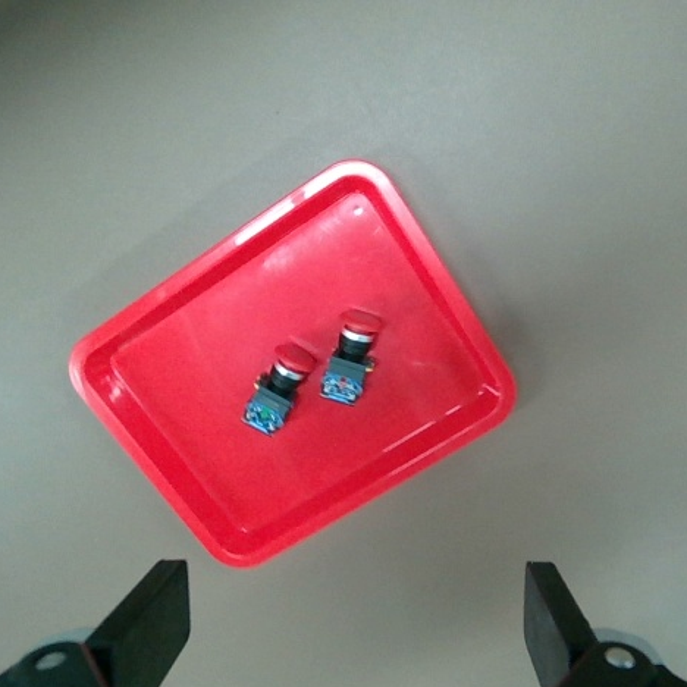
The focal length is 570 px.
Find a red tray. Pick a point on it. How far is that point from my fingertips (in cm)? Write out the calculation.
Where the fingertips would meet: pixel (359, 573), depth ≈ 16.4 cm
Red tray: pixel (166, 373), depth ≈ 52.5 cm
Ahead = object depth − fingertip depth = 52.5 − 16.4 = 36.1 cm
Right of the fingertips ≈ -20.1 cm
Down from the fingertips ≈ -4.9 cm
Distance = √(ahead² + right² + down²) = √(36.1² + (-20.1)² + (-4.9)²) = 41.6 cm
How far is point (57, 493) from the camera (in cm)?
55.7
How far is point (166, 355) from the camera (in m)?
0.52
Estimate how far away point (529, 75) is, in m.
0.46
